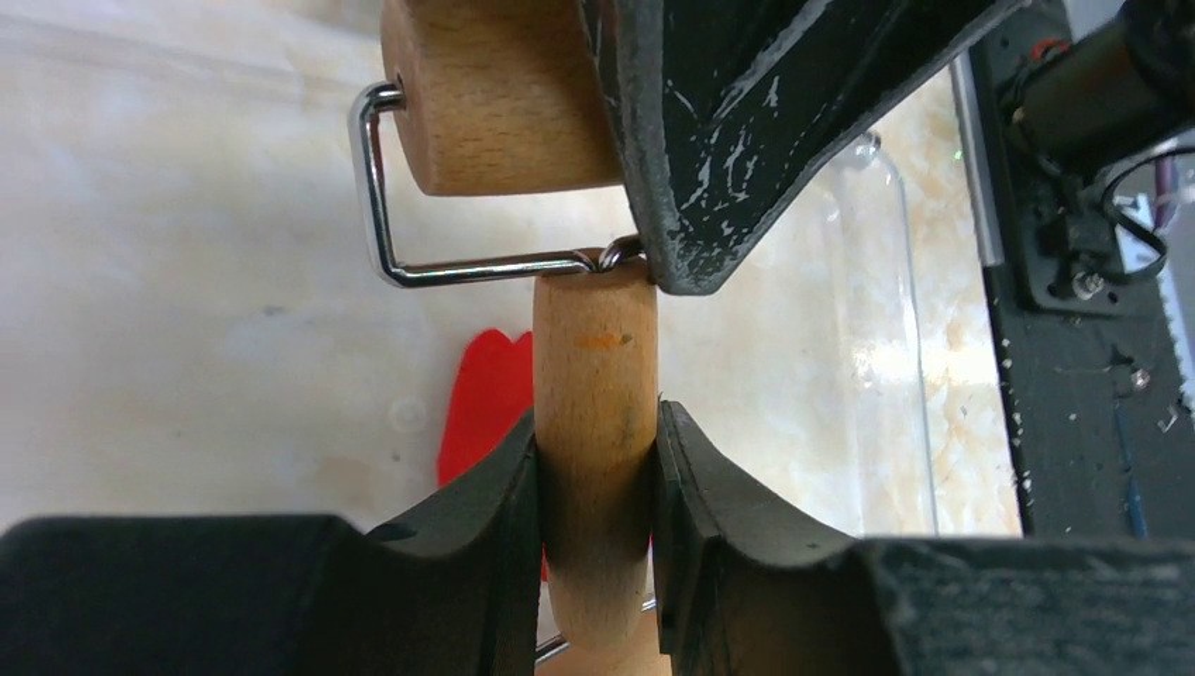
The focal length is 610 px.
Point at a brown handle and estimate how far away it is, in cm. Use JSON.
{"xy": [595, 309], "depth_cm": 10.1}
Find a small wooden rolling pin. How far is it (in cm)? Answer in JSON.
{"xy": [503, 130], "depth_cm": 7.6}
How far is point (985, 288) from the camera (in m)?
0.295
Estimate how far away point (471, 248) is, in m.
0.217
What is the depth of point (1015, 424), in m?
0.277
